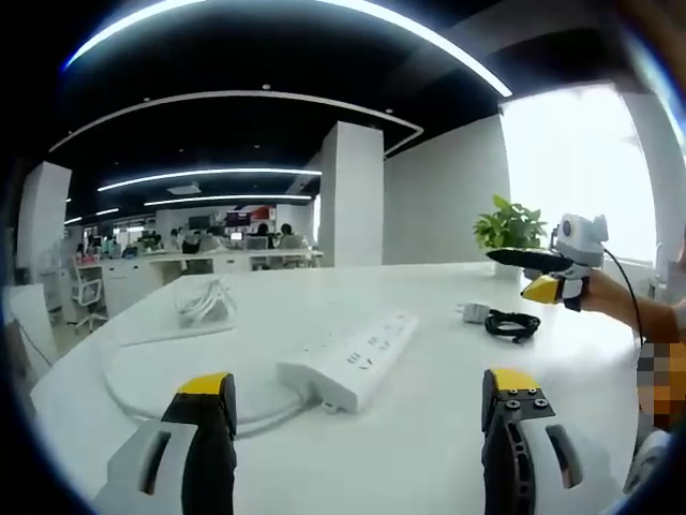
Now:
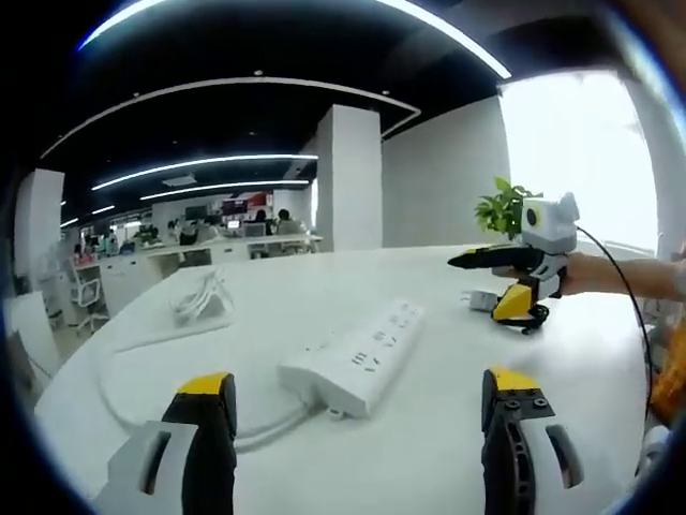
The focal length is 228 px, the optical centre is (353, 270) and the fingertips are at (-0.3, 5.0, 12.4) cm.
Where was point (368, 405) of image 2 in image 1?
[360, 399]
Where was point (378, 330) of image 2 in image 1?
[373, 336]
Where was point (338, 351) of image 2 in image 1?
[335, 351]
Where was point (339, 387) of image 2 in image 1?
[334, 383]
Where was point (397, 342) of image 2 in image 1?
[390, 346]
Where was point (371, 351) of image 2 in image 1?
[365, 352]
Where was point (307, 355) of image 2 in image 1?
[305, 355]
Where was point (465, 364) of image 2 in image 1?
[459, 368]
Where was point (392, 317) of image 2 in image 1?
[387, 325]
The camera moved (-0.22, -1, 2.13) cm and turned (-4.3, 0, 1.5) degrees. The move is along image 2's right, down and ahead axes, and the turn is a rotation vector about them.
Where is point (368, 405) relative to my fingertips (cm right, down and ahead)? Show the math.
Match in image 1: (360, 399)
Lens distortion: too large to triangulate
Depth ≈ 15.1 cm
Right of the camera ≈ 1.1 cm
Down from the camera ≈ 10.2 cm
Offset = (right, down, depth) − fingertips = (1.1, 10.2, 15.1) − (-0.3, 5.0, 12.4) = (1.4, 5.2, 2.7) cm
Between the fingers? no
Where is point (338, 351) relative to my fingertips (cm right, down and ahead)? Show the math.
Match in image 1: (335, 351)
Lens distortion: small
With the camera's turn undone = (335, 351) rotated by (4.3, 0, -1.5) degrees = (337, 333)
Disparity in y = 333 − 351 = -18 px
Pixels from centre = 333 − 270 = 63 px
Depth = (focal length × move down − pixels from centre × move ahead) ÷ disparity = (228 × (-1) − 63 × 2.13) ÷ (-18) = (-228 − 134.19) ÷ (-18) = -362.19 ÷ (-18) = 20.1 cm
Right of the camera ≈ -1.4 cm
Down from the camera ≈ 7.5 cm
Offset = (right, down, depth) − fingertips = (-1.4, 7.5, 20.1) − (-0.3, 5.0, 12.4) = (-1.1, 2.5, 7.7) cm
Between the fingers? no
